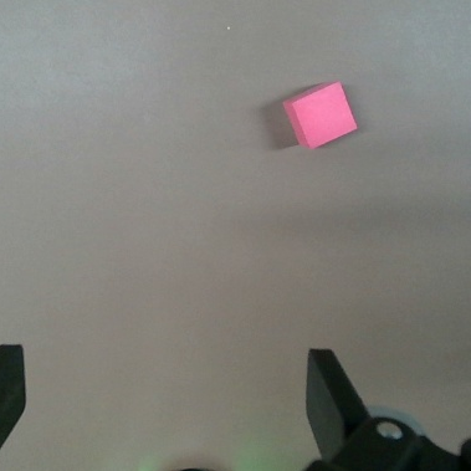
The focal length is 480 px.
Image up/down needed from the gripper's centerline for the red cube at (320, 114): Up.
remaining stroke from the fingertips to the red cube at (320, 114): 40.2 cm.
lateral correction for the red cube at (320, 114): Right.
